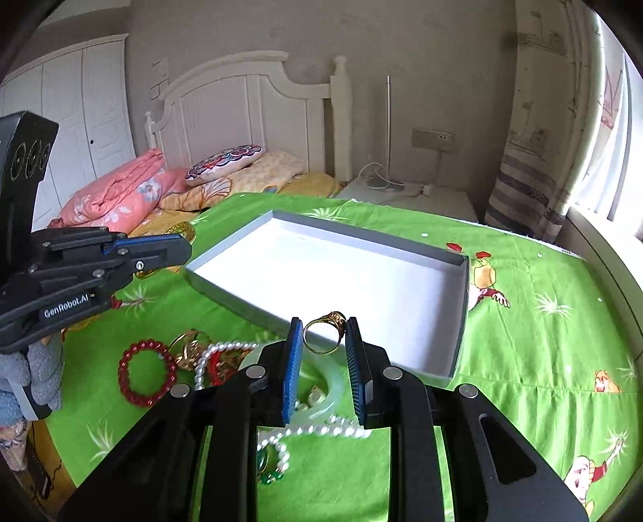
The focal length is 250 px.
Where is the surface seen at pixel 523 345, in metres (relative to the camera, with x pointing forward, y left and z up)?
(0.182, -0.206, -0.082)

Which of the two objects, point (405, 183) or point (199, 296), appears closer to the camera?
point (199, 296)

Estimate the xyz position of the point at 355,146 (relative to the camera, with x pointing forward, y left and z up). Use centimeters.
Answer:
(100.8, -14.1, 53.1)

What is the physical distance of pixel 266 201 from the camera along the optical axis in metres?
0.485

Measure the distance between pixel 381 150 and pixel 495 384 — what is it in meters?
1.023

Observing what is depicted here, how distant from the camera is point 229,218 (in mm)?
430

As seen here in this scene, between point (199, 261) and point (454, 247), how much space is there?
0.347m

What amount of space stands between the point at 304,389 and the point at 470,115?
42.66 inches

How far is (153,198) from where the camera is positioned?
3.098 feet

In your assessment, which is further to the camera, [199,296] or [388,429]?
[199,296]

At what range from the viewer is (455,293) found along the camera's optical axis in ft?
0.797

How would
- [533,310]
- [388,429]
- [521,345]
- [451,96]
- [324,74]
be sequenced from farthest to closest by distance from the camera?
[324,74]
[451,96]
[533,310]
[521,345]
[388,429]

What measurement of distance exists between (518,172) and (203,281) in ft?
2.738

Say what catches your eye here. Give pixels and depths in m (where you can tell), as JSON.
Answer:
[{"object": "pale green jade bangle", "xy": [334, 386]}, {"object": "gold ring", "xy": [328, 321]}, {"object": "shallow white box", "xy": [462, 305], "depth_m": 0.207}, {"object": "red bead bracelet", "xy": [133, 374]}, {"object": "pink quilt", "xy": [121, 193], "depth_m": 0.765}, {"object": "white headboard", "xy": [241, 92], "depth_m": 0.985}]

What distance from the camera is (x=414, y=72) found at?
2.355 feet

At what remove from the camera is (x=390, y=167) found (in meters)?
1.001

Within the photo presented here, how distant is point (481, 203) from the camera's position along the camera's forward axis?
916 mm

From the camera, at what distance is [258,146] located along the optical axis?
103.1 cm
